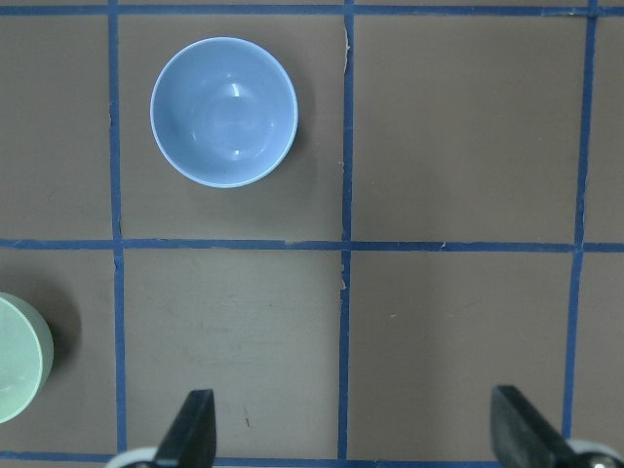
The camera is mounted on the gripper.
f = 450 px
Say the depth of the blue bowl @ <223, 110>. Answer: 17.9 in.
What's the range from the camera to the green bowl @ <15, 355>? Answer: 18.9 in.
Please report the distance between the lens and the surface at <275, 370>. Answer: 19.1 in.
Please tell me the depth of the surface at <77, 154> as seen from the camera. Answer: 18.6 in.
